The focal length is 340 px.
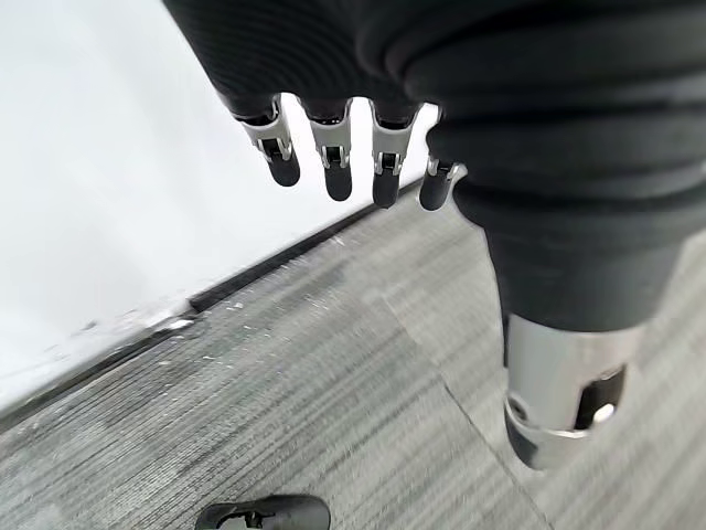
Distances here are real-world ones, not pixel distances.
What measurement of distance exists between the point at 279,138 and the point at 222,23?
7.6 centimetres

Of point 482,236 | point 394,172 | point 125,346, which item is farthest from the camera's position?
point 482,236

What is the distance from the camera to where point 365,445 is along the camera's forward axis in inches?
22.12

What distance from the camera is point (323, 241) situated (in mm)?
653

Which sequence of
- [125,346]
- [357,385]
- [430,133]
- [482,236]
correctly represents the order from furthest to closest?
[482,236] → [357,385] → [125,346] → [430,133]

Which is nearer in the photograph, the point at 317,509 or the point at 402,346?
the point at 317,509

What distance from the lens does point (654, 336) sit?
72.9 cm

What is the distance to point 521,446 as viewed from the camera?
0.273ft

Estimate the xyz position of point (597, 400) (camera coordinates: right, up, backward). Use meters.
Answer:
(0.044, -0.022, -0.065)

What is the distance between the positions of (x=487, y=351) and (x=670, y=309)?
456 mm

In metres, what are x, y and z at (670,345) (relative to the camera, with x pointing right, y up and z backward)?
(0.649, -0.128, -0.728)

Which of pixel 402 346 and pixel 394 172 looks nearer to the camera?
pixel 394 172

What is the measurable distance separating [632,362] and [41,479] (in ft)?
3.338

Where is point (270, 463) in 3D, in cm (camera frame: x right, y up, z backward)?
(-13.6, -27.3, -53.1)

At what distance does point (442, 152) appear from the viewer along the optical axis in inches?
2.46

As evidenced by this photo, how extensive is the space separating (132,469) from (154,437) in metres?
0.048

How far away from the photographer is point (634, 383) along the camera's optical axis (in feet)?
2.250

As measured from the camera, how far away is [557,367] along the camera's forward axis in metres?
0.063

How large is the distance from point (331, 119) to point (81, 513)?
627 millimetres

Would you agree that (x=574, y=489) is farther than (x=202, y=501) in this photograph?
Yes

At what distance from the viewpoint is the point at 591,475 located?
0.615 metres

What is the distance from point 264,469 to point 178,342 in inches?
9.39

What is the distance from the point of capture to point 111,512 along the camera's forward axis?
1.572 ft
